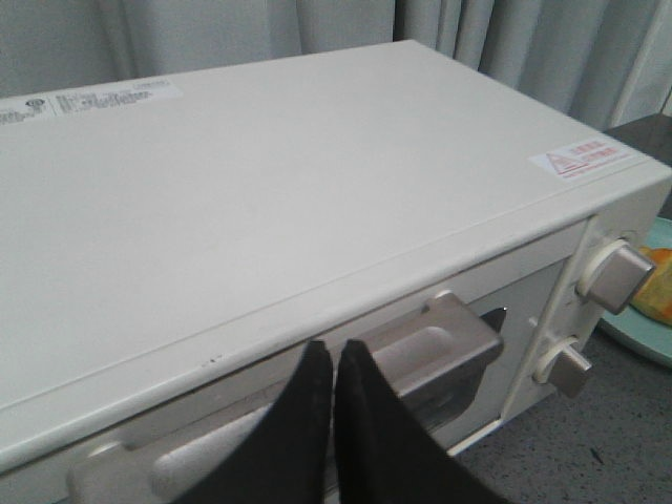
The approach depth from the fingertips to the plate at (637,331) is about 0.276 meters.
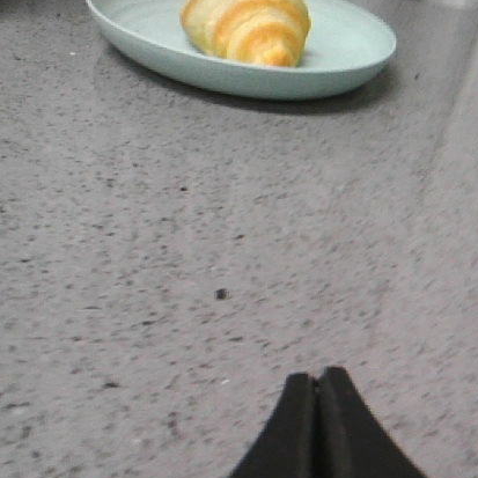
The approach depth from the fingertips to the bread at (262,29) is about 0.266 meters.
